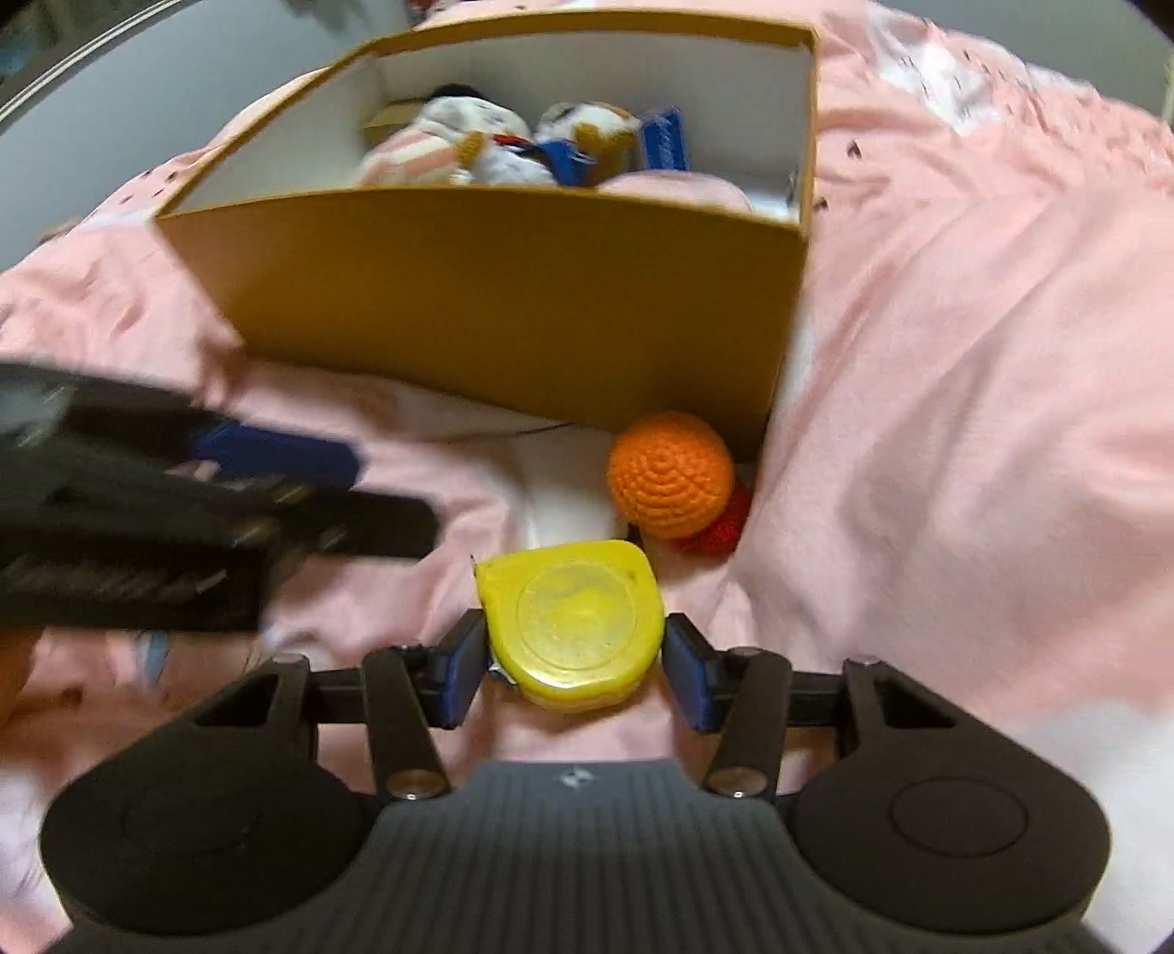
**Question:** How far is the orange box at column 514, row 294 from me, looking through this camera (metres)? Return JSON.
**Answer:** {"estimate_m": 0.170}

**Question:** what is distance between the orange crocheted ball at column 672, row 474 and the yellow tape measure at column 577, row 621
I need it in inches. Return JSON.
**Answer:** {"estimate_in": 2.4}

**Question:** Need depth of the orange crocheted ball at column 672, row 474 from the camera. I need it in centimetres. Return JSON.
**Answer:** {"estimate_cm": 17.3}

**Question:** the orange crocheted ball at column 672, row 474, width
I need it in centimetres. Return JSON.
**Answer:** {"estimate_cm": 4.1}

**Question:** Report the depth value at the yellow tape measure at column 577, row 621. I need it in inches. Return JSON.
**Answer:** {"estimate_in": 5.4}

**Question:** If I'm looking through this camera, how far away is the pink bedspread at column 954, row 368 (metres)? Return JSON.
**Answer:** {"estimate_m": 0.137}

